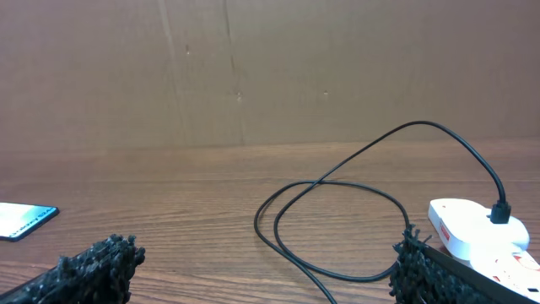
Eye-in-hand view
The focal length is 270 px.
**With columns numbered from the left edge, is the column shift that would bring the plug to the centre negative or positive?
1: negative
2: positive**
1: negative

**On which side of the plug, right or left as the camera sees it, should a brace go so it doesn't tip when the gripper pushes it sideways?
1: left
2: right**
2: right

